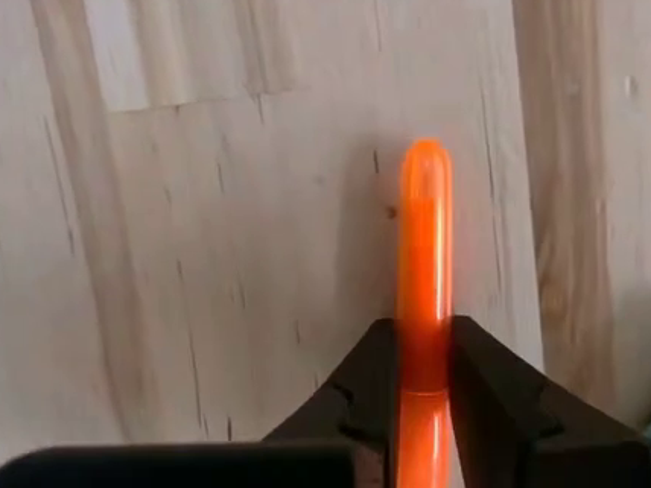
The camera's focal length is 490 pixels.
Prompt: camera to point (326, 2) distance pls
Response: 0.097 m.

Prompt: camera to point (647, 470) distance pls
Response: 0.034 m.

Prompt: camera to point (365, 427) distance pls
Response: 0.061 m.

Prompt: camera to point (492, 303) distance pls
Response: 0.105 m.

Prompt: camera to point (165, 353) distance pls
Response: 0.107 m.

